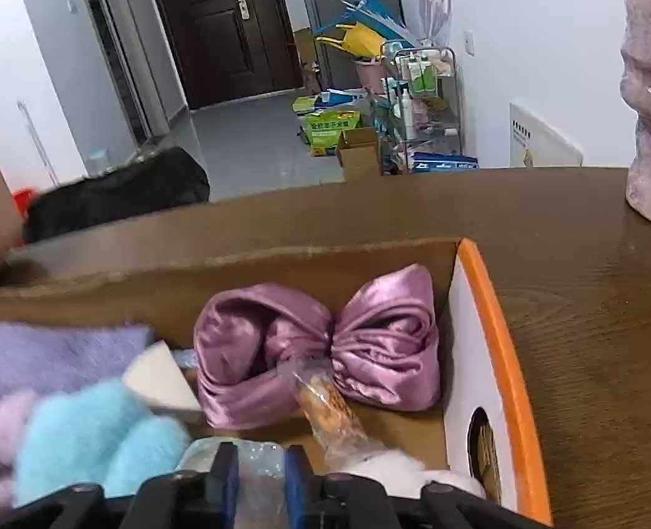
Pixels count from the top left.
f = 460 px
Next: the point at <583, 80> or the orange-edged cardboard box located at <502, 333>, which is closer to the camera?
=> I'd say the orange-edged cardboard box located at <502, 333>.
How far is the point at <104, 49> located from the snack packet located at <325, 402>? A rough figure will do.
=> About 356 cm, straight-line.
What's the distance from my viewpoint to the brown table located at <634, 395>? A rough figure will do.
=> It's 21 cm away.
